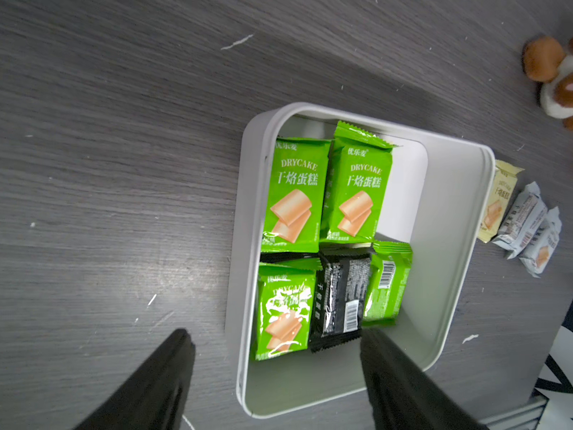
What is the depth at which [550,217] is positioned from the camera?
0.356m

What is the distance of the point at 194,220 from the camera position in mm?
164

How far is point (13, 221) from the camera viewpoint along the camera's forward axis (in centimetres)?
12.3

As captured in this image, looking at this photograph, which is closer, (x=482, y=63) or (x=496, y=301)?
(x=482, y=63)

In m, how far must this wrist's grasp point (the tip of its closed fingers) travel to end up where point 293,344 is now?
0.091

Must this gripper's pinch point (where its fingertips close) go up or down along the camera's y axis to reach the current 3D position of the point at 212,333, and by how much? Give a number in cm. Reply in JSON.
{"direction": "down", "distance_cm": 4.1}

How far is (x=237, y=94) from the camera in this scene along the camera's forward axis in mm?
156

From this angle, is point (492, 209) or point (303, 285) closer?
point (303, 285)

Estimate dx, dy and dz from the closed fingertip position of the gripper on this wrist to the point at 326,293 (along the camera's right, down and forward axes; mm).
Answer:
(36, 6, 88)

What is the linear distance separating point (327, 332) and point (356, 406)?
169 millimetres

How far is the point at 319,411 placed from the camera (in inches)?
10.58

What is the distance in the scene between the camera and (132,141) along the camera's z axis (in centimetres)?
13.7

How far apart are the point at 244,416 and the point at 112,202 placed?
214 mm

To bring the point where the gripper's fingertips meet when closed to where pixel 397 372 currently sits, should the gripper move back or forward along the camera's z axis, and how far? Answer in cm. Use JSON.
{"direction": "back", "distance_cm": 2.0}

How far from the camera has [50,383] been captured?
15.0cm

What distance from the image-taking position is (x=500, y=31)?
0.243 metres

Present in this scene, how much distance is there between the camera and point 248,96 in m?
0.159

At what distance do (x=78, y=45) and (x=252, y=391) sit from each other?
0.710 feet

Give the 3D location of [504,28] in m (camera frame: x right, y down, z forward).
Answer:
(0.209, -0.169, 0.244)

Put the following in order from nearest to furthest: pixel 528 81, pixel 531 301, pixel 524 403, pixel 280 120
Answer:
pixel 280 120 → pixel 528 81 → pixel 531 301 → pixel 524 403

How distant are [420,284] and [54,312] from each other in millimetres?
290

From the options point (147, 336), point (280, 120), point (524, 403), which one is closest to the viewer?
point (280, 120)

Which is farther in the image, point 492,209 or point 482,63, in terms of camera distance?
point 492,209

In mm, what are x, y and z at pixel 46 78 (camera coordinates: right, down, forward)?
(-126, -67, 115)

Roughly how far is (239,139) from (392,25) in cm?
14.9

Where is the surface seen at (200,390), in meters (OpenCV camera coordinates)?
(-0.073, 0.138, 0.200)

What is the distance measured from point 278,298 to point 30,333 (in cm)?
15.6
